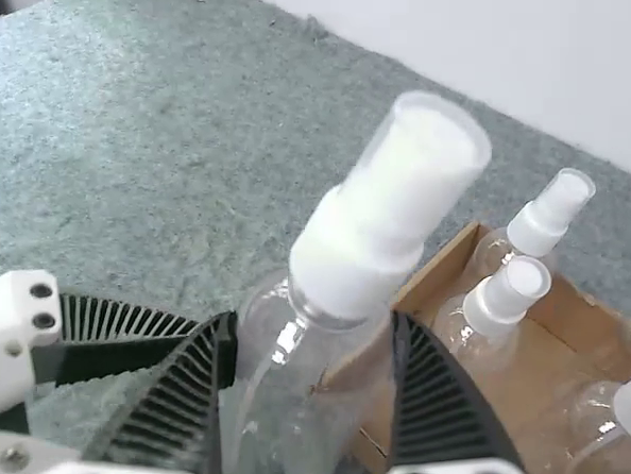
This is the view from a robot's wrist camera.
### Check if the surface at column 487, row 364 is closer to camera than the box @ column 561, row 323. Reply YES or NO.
YES

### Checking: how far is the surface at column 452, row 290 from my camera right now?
35 cm

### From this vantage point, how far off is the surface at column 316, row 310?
11 cm

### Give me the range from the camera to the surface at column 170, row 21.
59 cm

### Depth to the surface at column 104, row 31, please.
57 cm

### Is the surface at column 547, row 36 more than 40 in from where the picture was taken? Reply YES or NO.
NO

